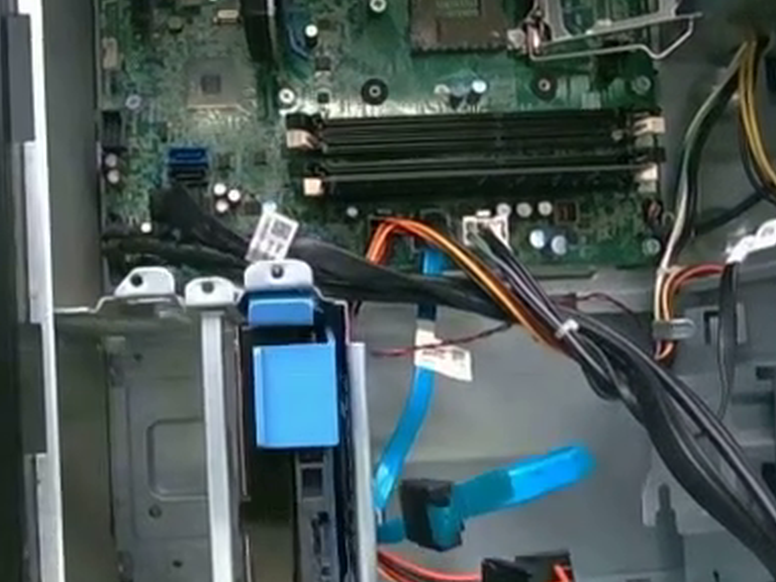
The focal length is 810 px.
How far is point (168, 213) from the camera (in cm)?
30.3
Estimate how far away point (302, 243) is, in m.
0.280
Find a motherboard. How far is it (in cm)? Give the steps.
Position in the image: (354, 35)
Edges: (98, 59), (655, 59)
Size in the image = 655 - 98 = 557 px
Actual size ≈ 24.3 cm
Depth = focal length * actual size / size in the image = 810 * 24.3 / 557 = 35.3 cm
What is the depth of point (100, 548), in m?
0.318
